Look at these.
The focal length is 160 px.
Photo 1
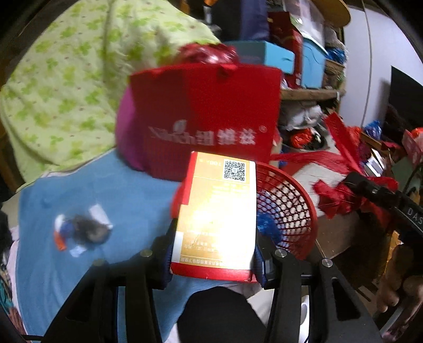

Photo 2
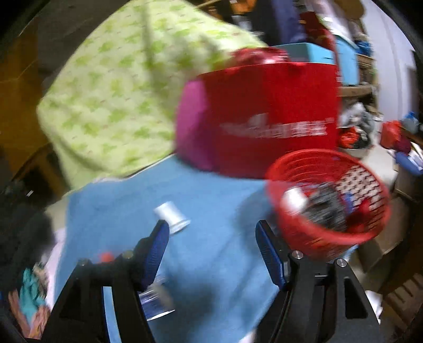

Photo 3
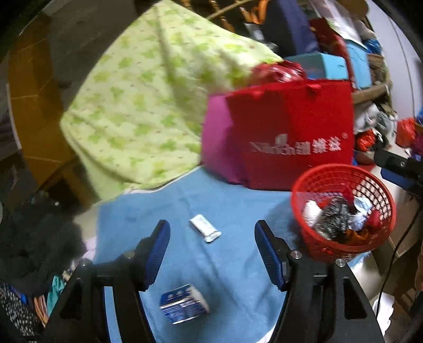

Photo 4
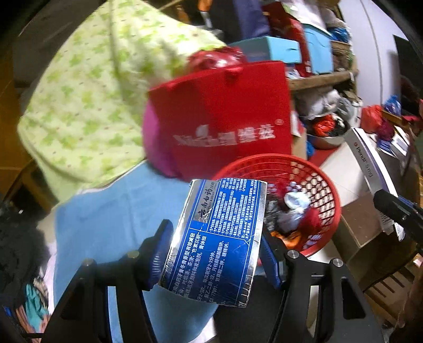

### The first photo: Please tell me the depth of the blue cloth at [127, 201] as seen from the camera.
431 mm.

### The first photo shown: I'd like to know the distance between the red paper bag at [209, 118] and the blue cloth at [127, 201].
332 mm.

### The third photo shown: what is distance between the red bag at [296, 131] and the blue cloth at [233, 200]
315 mm.

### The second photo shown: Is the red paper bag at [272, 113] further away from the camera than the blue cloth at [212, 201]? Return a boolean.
False

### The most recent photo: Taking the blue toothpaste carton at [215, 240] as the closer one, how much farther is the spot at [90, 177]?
706 mm.

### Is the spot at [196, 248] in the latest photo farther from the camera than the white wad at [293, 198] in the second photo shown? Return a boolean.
False

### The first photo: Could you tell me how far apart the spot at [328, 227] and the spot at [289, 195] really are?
442 mm.

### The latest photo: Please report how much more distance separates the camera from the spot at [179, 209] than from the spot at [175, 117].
104 mm.

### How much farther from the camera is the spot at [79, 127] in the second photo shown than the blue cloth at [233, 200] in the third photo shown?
212 mm.

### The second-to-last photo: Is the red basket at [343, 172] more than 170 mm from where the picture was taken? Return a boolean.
True

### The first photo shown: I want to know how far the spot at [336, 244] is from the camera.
462 mm.

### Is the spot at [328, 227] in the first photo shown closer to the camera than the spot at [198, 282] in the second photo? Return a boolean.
False

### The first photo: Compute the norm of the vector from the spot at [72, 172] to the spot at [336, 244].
1267 mm.

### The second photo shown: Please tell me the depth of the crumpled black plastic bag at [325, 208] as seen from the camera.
227 mm.

